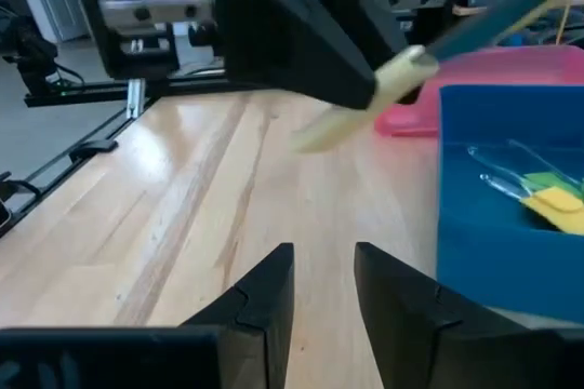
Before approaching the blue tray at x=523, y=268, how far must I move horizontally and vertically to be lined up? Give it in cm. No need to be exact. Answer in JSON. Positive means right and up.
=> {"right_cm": 12, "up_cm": -5}
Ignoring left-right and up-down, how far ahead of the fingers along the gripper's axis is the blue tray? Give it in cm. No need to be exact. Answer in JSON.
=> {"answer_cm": 7}
